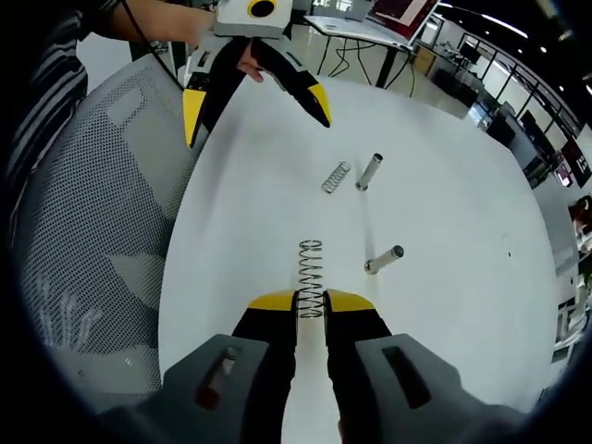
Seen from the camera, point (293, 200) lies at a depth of 24.2 centimeters.
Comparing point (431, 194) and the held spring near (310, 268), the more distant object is point (431, 194).
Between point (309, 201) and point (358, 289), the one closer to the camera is point (358, 289).
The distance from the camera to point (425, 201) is 28.1 centimeters.
